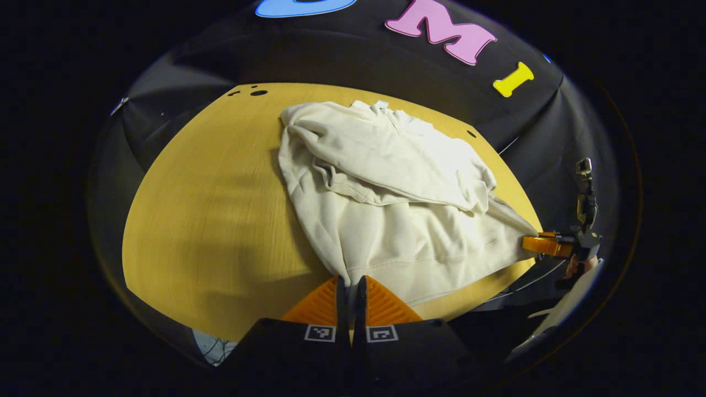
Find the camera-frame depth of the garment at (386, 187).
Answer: 21.1 cm.
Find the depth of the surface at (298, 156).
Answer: 23.8 cm.
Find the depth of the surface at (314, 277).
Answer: 17.0 cm.
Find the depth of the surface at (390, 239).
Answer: 18.9 cm.
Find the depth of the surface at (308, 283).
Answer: 16.4 cm.
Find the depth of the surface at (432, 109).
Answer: 57.4 cm.
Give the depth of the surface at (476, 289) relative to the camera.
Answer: 19.0 cm.
